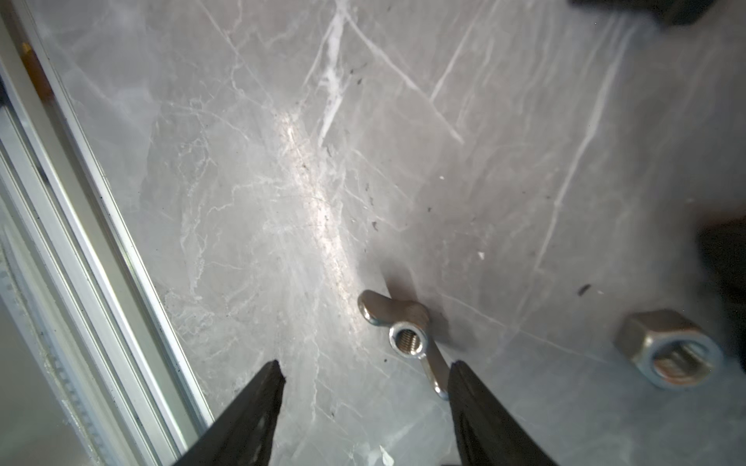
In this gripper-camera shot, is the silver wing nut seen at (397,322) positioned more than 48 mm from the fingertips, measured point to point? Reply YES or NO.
NO.
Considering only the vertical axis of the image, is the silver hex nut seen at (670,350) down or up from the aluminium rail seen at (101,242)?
down
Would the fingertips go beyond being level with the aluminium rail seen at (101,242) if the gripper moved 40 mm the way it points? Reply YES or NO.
NO.
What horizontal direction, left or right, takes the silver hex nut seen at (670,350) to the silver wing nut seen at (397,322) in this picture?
left
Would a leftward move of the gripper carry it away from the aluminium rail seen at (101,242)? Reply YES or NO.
NO.
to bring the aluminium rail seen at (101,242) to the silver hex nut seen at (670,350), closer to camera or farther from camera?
closer
